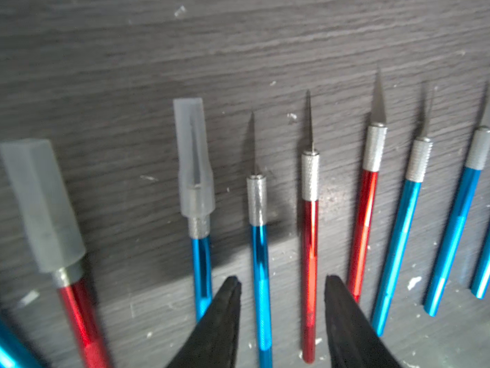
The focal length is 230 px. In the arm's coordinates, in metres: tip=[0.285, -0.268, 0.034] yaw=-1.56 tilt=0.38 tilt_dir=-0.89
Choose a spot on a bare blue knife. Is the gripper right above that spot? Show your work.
Bare blue knife: pixel (260, 266)
Spot straight below the gripper: (271, 271)
Gap right in the picture ≈ -0.005 m
Gap up in the picture ≈ 0.003 m
Picture right, in the arm's axes = (cos(yaw), sin(yaw)) = (cos(-1.56), sin(-1.56)) = (0.011, -1.000)
Picture up, in the arm's axes = (-sin(yaw), cos(yaw)) = (1.000, 0.011)
Move = gap right × picture right + gap up × picture up = -0.005 × (0.011, -1.000) + 0.003 × (1.000, 0.011) = (0.003, 0.005) m
Target = tip + move = (0.285, -0.268) + (0.003, 0.005) = (0.288, -0.263) m
Distance to move = √(0.003² + 0.005²) = 0.006 m
Lined up (within 0.02 m)? 0.006 < 0.02, so yes
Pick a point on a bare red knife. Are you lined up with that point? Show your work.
Bare red knife: pixel (309, 266)
Spot straight below the gripper: (271, 271)
Gap right in the picture ≈ 0.019 m
Gap up in the picture ≈ -0.002 m
Picture right, in the arm's axes = (cos(yaw), sin(yaw)) = (cos(-1.56), sin(-1.56)) = (0.011, -1.000)
Picture up, in the arm's axes = (-sin(yaw), cos(yaw)) = (1.000, 0.011)
Move = gap right × picture right + gap up × picture up = 0.019 × (0.011, -1.000) + (-0.002) × (1.000, 0.011) = (-0.002, -0.019) m
Target = tip + move = (0.285, -0.268) + (-0.002, -0.019) = (0.283, -0.287) m
Distance to move = √((-0.002)² + (-0.019)²) = 0.019 m
Lined up (within 0.02 m)? 0.019 < 0.02, so yes
